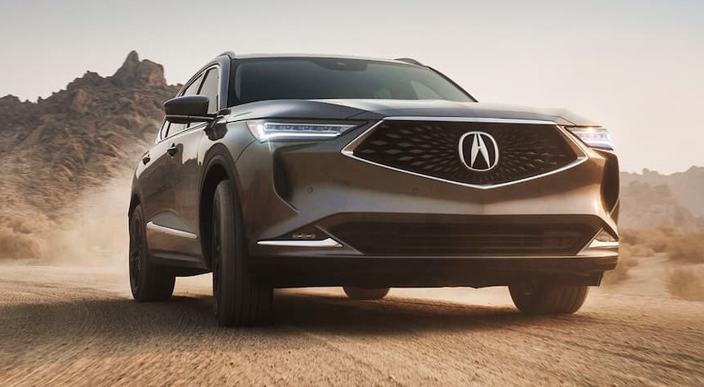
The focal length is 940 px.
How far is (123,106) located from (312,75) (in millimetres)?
75345

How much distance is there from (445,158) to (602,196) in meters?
1.11

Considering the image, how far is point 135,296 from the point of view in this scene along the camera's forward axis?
28.6 ft

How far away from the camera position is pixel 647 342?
16.2ft

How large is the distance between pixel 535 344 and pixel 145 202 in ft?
15.0

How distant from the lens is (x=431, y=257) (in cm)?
526

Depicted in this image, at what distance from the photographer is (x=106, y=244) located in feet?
124

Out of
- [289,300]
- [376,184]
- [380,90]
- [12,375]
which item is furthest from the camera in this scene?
[289,300]

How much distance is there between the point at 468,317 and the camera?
6368 millimetres

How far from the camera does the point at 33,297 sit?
29.4ft

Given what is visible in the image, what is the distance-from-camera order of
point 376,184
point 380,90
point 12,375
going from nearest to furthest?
point 12,375 < point 376,184 < point 380,90

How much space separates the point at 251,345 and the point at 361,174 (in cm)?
109

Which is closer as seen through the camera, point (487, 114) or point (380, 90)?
point (487, 114)

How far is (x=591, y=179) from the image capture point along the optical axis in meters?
5.63

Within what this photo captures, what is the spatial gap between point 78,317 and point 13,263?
2213cm

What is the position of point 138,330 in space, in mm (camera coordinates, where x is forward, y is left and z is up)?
(5828, 1312, -843)

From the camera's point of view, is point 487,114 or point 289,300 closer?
point 487,114

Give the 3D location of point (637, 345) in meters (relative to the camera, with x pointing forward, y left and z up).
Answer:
(4.85, -1.46, -0.78)

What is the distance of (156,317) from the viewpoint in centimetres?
676

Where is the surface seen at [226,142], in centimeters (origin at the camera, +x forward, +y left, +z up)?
(588, 78, 32)

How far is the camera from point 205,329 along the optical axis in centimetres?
569

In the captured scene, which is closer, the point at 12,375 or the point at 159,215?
the point at 12,375

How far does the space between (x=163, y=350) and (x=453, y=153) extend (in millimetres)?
1898
